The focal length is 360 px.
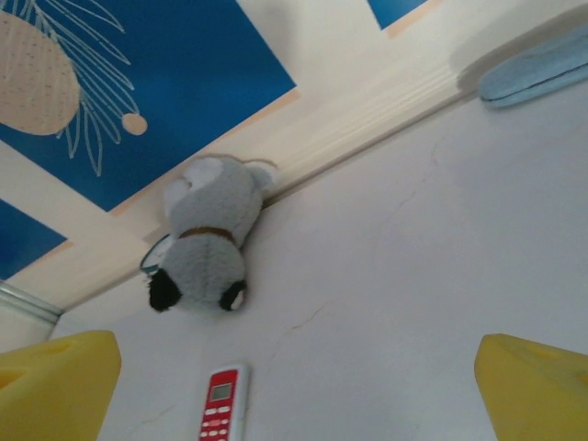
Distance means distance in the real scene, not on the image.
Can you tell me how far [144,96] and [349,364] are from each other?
1.420ft

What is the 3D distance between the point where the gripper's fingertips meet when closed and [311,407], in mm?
283

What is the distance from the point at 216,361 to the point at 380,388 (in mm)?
222

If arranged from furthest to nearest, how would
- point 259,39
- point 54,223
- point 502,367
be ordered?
point 54,223, point 259,39, point 502,367

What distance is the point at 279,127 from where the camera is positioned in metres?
0.529

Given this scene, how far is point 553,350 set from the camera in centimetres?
8.0

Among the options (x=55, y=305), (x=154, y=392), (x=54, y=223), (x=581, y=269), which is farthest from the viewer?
(x=55, y=305)

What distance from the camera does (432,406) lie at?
0.279m

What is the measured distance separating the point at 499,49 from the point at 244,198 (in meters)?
0.386

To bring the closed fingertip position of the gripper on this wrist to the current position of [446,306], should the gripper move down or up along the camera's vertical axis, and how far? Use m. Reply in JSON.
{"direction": "down", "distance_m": 0.043}

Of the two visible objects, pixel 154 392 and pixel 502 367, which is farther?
pixel 154 392

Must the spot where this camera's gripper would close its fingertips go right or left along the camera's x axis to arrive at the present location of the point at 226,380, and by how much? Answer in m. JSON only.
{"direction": "left", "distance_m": 0.074}

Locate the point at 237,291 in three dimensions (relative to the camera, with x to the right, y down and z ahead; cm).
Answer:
(-7.0, 9.1, 46.3)

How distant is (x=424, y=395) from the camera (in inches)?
11.33

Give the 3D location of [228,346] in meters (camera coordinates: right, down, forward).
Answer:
(-0.080, 0.158, 0.452)

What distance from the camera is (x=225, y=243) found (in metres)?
0.490

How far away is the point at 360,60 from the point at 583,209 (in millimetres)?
299

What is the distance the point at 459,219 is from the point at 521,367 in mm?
316

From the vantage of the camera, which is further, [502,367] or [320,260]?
[320,260]

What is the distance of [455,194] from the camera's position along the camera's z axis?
38.7 centimetres

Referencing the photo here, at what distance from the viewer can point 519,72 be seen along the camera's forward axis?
0.398m

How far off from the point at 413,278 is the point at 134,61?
1.423ft

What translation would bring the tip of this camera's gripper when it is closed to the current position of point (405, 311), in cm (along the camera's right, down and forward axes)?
(10.6, 5.3, 24.6)

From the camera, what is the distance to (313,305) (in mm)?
410

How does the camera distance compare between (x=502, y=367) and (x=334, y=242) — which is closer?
(x=502, y=367)

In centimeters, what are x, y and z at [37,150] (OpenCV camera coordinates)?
(-40.0, -11.0, 56.1)

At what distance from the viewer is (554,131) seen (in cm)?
36.1
